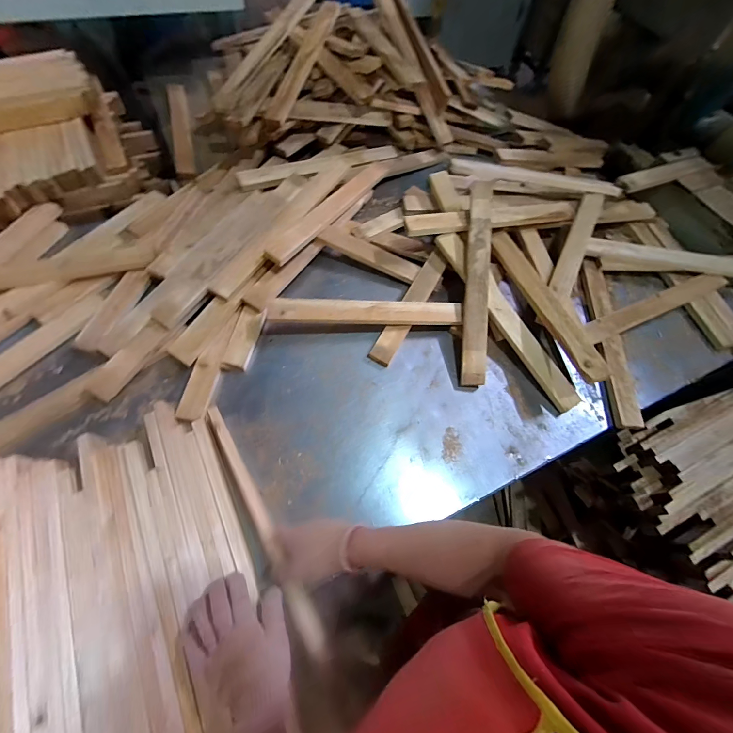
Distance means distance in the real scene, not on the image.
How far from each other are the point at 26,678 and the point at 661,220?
1860 mm

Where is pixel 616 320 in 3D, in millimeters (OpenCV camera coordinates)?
(614, -114, 804)

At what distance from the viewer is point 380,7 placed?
3.475 feet

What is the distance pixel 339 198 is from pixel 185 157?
542mm

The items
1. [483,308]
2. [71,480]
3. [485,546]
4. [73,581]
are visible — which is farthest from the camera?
[483,308]

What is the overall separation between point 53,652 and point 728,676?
2.358 feet

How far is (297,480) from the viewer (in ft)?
2.02

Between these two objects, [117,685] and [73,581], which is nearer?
[117,685]

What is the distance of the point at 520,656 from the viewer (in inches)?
8.34

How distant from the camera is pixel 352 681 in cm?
100.0

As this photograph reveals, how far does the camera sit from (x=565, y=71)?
4.241 ft

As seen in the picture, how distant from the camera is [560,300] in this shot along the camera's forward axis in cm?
77.7

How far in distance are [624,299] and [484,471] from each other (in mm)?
710

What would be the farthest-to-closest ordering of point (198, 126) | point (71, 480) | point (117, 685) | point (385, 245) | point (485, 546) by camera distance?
point (198, 126), point (385, 245), point (71, 480), point (117, 685), point (485, 546)

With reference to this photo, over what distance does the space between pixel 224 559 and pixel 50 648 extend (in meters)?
0.24

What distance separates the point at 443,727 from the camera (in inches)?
8.20

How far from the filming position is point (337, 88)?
3.344ft

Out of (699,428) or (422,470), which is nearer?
(422,470)

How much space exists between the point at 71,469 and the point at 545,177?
1.40 m

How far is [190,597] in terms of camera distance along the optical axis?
48.9 cm

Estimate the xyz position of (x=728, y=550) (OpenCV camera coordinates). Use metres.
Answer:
(0.874, 0.445, 0.790)

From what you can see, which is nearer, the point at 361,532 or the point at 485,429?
the point at 361,532

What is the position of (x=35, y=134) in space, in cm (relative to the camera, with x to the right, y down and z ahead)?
(-88.9, -62.3, 87.9)
